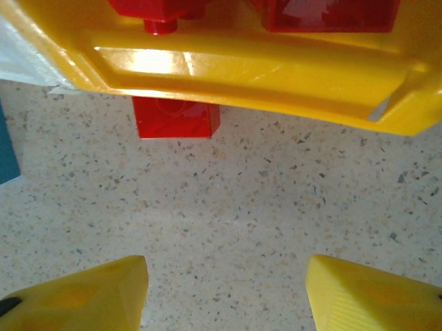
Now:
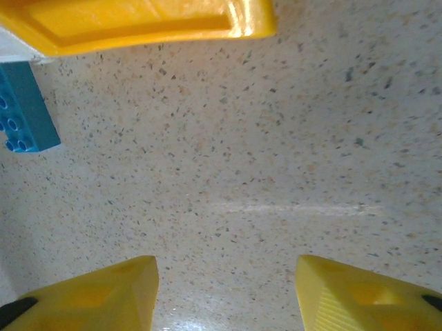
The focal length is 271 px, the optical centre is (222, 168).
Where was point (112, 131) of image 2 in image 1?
[106, 176]
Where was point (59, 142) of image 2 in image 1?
[18, 173]
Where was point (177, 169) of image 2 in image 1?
[185, 231]
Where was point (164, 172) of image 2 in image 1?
[166, 231]
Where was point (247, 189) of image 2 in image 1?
[264, 261]
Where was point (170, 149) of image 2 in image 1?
[182, 209]
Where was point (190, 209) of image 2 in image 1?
[189, 272]
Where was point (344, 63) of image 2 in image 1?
[400, 166]
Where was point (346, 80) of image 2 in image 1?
[397, 181]
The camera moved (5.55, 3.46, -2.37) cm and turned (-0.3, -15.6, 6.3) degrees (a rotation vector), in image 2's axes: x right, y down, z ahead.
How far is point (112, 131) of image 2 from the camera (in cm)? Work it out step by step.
Match in image 1: (106, 176)
Lens distortion: small
With the camera's turn undone = (106, 176) rotated by (0.3, 15.6, -6.3) degrees = (187, 182)
Disparity in x = 187 - 112 = 75 px
Pixels from centre = 187 - 222 = -35 px
Depth = (focal length * move right - pixels from centre * move ahead) / disparity = (271 * 5.55 - (-35) * (-2.37)) / 75 = (1504.05 - 82.95) / 75 = 1421.1 / 75 = 18.9 cm
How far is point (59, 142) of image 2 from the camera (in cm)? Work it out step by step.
Match in image 1: (18, 173)
Lens distortion: small
With the camera's turn undone = (18, 173) rotated by (0.3, 15.6, -6.3) degrees = (117, 186)
Disparity in x = 117 - 59 = 58 px
Pixels from centre = 117 - 222 = -105 px
Depth = (focal length * move right - pixels from centre * move ahead) / disparity = (271 * 5.55 - (-105) * (-2.37)) / 58 = (1504.05 - 248.85) / 58 = 1255.2 / 58 = 21.6 cm
